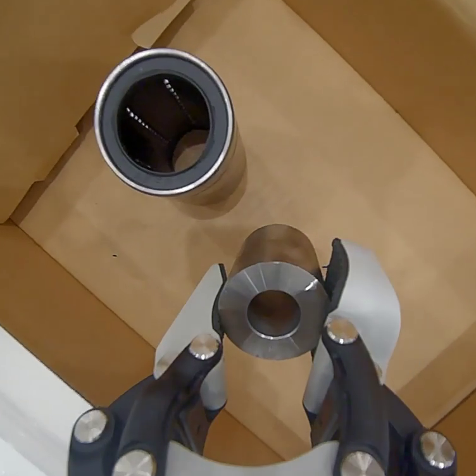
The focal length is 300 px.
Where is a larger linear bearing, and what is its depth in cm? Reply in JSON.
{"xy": [165, 129], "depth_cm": 14.4}
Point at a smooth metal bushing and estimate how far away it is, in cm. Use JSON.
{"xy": [273, 319], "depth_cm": 10.5}
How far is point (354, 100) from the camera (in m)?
0.17
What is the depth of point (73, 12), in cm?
12.7
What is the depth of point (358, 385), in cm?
7.4
